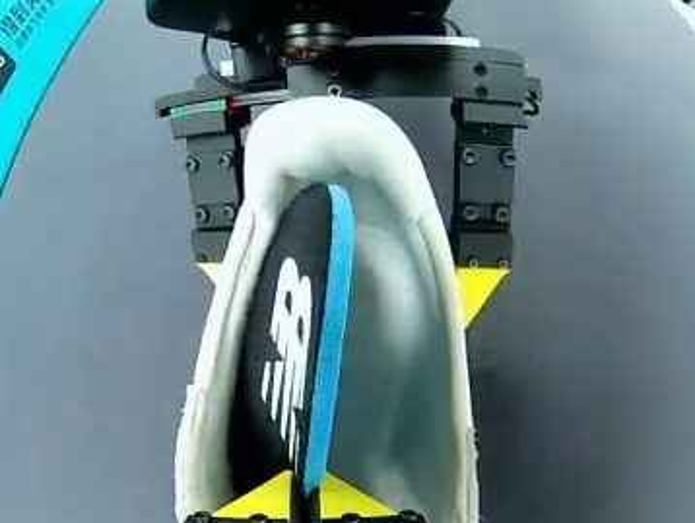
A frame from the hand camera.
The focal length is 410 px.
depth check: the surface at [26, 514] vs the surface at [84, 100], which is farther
surface at [84, 100]
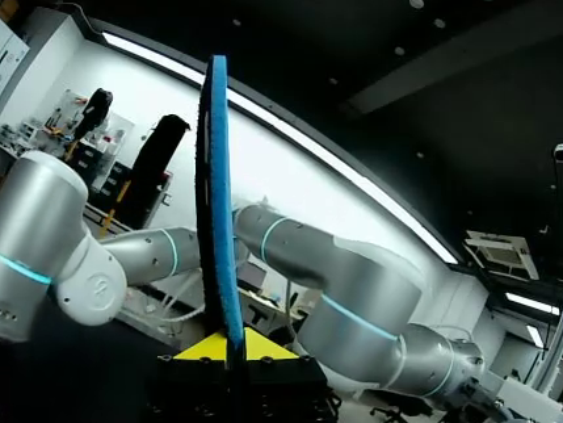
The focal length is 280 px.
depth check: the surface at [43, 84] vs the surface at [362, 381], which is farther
surface at [43, 84]
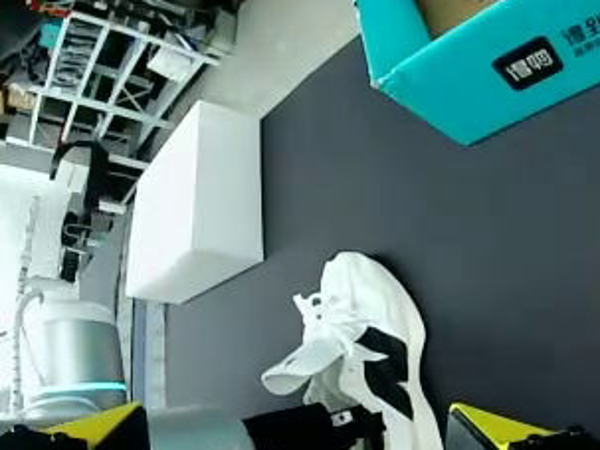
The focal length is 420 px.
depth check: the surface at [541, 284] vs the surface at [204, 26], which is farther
surface at [204, 26]
